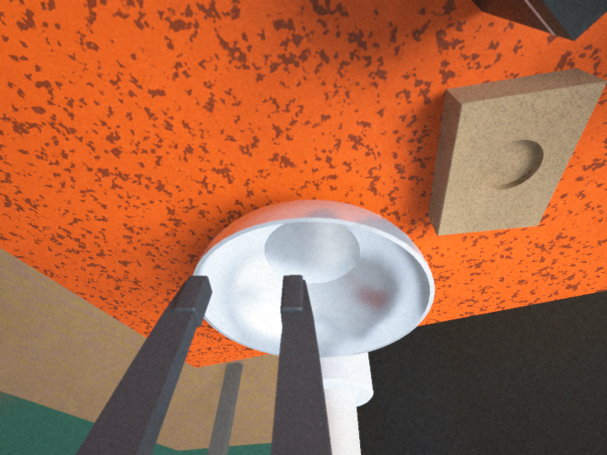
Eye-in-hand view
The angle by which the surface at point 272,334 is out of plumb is 18°.
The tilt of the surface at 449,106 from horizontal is 90°.
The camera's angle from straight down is 42°.
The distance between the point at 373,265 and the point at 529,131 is 112 mm.
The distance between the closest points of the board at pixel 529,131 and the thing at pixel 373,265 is 16 mm.
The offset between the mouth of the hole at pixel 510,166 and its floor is 4 mm.
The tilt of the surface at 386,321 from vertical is 20°.
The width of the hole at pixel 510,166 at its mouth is 26 mm.
